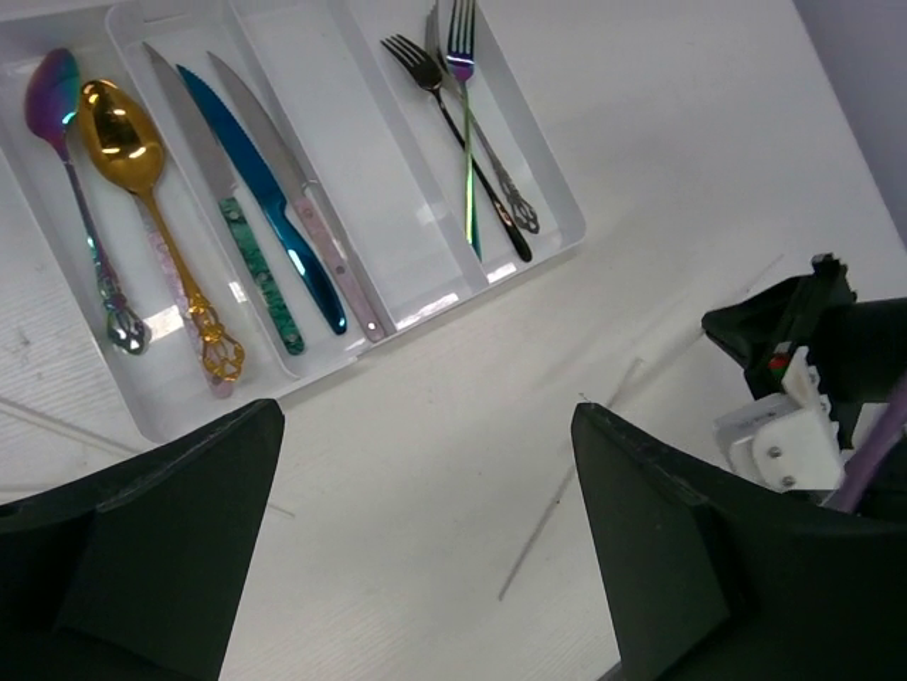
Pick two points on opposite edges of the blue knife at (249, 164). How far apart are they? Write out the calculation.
True size ≈ 20.4 cm
Edge pixels: (194, 73), (347, 326)
Size in the image = √((347 − 194)² + (326 − 73)²) = 296 px
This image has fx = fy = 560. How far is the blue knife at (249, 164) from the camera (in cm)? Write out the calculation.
Depth = focal length × true size ÷ size in the image = 560 × 20.4 ÷ 296 = 38.6 cm
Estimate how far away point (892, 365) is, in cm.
27.3
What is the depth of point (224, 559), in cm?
11.3
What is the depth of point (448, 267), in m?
0.43
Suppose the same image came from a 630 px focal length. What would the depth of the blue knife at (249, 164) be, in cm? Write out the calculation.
Depth = focal length × true size ÷ size in the image = 630 × 20.4 ÷ 296 = 43.4 cm
